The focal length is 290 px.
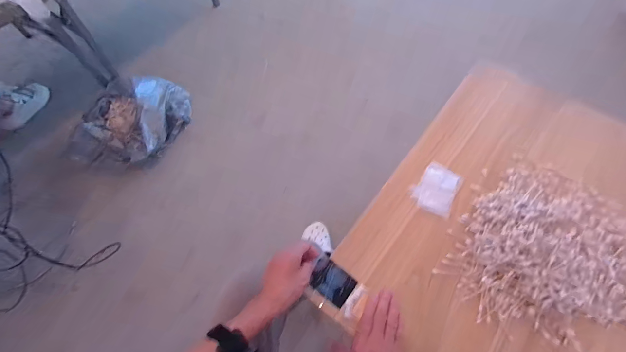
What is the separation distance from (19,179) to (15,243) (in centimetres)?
34.0

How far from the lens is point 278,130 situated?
4.506 ft

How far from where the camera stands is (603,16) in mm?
1733

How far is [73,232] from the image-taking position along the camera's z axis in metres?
1.09

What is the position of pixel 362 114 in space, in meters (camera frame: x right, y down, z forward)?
(0.269, -0.332, 1.551)

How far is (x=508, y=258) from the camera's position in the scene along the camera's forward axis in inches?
19.75

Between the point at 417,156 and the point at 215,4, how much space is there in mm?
1643

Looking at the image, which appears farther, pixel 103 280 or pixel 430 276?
pixel 103 280

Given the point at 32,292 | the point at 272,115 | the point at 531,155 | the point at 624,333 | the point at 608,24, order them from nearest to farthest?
the point at 624,333 < the point at 531,155 < the point at 32,292 < the point at 272,115 < the point at 608,24

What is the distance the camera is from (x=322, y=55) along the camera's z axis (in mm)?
1626

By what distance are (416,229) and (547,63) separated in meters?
2.15

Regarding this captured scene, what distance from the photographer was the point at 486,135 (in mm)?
682

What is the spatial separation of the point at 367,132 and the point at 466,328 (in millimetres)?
1162

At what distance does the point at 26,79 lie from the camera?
4.603ft

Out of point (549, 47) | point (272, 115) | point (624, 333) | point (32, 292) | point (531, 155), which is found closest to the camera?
point (624, 333)

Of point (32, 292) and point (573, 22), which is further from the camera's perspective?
point (573, 22)

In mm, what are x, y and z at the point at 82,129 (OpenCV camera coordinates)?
(-924, -188, 1154)

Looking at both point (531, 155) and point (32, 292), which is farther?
point (32, 292)

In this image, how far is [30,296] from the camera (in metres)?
0.94

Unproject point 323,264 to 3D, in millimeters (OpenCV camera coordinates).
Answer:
(20, 165, 536)

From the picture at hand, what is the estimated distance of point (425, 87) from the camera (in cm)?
184.8

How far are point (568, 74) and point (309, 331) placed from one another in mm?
2280

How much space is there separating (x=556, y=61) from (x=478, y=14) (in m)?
0.60
